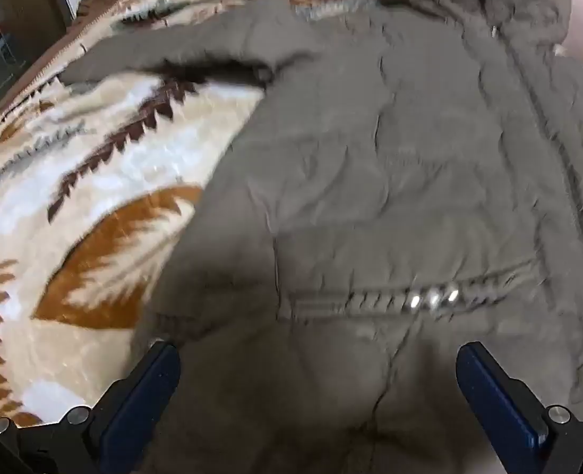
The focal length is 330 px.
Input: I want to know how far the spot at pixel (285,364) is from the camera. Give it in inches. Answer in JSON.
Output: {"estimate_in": 5.5}
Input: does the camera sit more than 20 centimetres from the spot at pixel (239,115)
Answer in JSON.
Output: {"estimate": true}
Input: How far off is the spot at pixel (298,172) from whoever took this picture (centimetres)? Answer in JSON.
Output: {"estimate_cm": 20.3}
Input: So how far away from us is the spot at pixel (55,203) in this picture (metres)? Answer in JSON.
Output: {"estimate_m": 0.245}
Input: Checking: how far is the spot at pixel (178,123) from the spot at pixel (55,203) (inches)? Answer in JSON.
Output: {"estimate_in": 5.6}
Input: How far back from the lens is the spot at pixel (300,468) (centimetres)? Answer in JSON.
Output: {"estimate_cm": 11.0}
